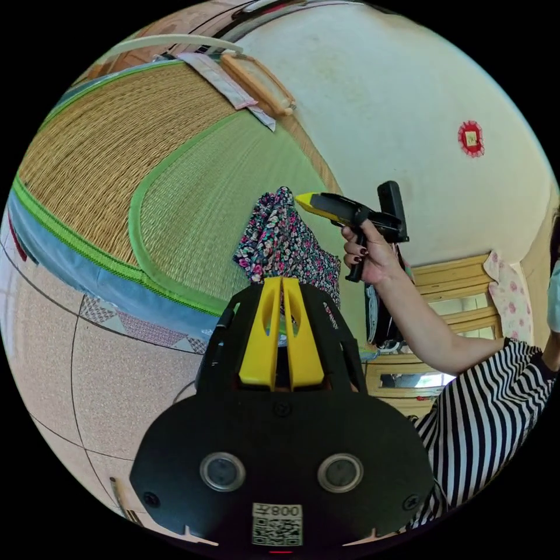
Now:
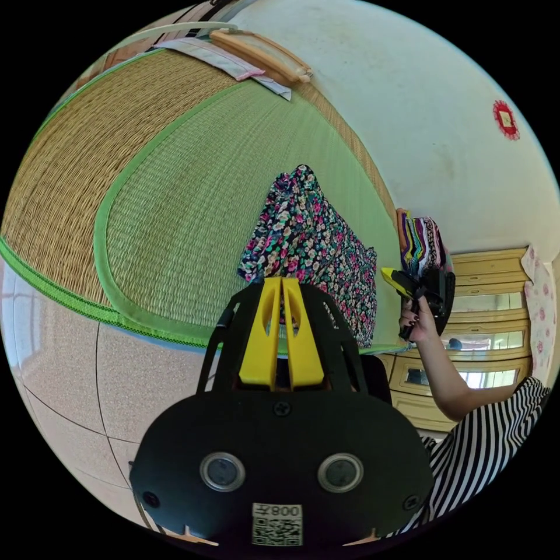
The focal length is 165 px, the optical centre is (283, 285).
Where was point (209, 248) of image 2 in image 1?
[213, 238]
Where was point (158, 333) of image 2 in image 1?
[172, 295]
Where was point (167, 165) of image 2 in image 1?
[187, 173]
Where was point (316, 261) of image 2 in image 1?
[291, 257]
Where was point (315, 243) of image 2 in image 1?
[290, 245]
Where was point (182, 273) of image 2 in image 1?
[194, 252]
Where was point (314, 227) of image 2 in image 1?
[289, 233]
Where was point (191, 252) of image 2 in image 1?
[201, 239]
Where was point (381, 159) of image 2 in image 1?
[346, 183]
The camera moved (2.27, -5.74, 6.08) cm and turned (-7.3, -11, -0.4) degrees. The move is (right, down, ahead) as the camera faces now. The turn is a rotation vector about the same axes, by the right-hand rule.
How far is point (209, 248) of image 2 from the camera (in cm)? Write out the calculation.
Match in image 1: (213, 238)
Lens distortion: too large to triangulate
Estimated depth ≈ 16.3 cm
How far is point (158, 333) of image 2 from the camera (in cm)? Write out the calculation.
Match in image 1: (172, 295)
Lens distortion: too large to triangulate
Estimated depth ≈ 12.5 cm
